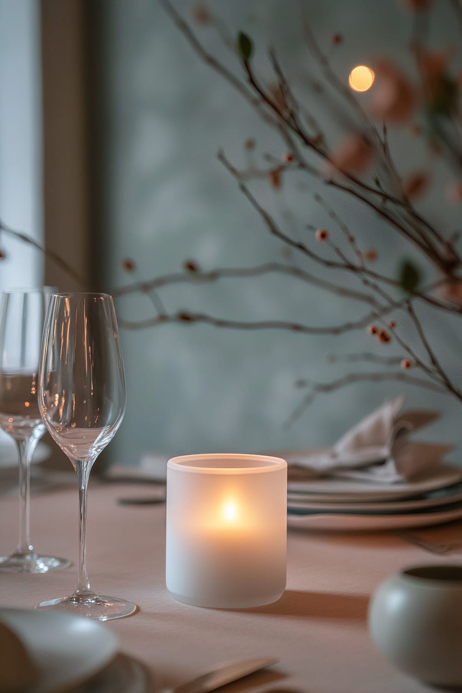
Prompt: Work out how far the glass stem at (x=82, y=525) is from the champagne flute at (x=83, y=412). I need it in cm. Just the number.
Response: 7.6

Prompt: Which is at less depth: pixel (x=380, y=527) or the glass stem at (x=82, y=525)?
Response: glass stem at (x=82, y=525)

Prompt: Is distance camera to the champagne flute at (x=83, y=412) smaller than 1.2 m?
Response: Yep.

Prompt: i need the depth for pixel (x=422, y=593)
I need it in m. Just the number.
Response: 0.600

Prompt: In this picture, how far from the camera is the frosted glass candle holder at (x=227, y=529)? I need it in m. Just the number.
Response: 0.748

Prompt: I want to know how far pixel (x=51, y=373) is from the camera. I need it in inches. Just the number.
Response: 29.2

